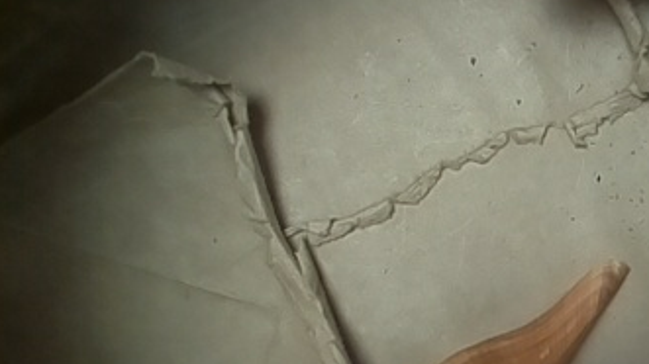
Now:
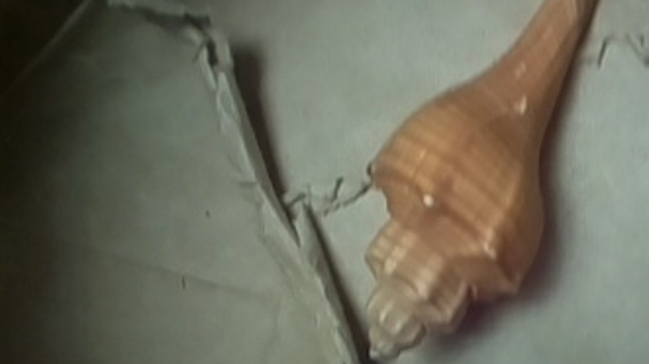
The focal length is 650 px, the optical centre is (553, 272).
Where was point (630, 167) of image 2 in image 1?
[561, 226]
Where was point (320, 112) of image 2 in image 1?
[315, 160]
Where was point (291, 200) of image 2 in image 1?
[292, 233]
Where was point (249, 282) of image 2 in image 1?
[254, 295]
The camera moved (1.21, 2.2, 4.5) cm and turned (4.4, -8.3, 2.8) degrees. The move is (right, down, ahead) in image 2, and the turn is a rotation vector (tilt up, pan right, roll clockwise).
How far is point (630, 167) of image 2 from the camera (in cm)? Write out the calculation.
Same point in image 1: (561, 226)
Lens distortion: small
With the camera's turn undone = (561, 226) rotated by (-4.4, 8.3, -2.8) degrees = (655, 273)
Shift in y = 273 - 167 = 106 px
Pixels from centre = 273 - 272 = 1 px
Depth = (focal length * move down - pixels from centre * move ahead) / shift = (650 * 2.2 - 1 * 4.5) / 106 = (1430 - 4.5) / 106 = 1425.5 / 106 = 13.4 cm
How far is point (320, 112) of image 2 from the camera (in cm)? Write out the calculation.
Same point in image 1: (315, 160)
Lens distortion: small
With the camera's turn undone = (315, 160) rotated by (-4.4, 8.3, -2.8) degrees = (415, 223)
Shift in y = 223 - 112 = 111 px
Pixels from centre = 223 - 272 = -49 px
Depth = (focal length * move down - pixels from centre * move ahead) / shift = (650 * 2.2 - (-49) * 4.5) / 111 = (1430 - (-220.5)) / 111 = 1650.5 / 111 = 14.9 cm
